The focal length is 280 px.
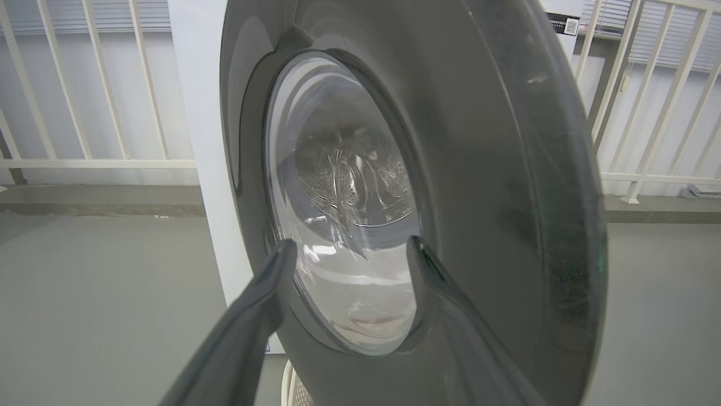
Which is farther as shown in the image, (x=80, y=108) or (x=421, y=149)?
(x=80, y=108)

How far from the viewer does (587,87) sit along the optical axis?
3.595 feet

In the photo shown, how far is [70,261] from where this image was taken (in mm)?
894

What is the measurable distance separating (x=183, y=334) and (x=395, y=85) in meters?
0.803

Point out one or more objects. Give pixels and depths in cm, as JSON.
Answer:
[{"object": "white railing", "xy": [84, 163], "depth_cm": 115.9}]

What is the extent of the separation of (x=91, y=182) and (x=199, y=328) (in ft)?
3.796

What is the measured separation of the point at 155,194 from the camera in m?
1.260

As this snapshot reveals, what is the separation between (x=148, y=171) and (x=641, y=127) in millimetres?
2294

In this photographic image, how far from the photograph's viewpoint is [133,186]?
1.322 meters

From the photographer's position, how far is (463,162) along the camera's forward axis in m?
0.104

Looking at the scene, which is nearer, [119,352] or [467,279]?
[467,279]

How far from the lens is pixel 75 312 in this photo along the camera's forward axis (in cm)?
70.4

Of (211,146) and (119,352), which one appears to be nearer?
(211,146)

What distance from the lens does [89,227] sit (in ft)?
3.630

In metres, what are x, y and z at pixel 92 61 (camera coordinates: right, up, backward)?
(-1.024, 0.528, -1.003)

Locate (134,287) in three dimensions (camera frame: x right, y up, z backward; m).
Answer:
(-0.670, -0.266, -0.805)

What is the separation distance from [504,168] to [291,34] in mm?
161

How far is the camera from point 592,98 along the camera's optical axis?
1119 mm
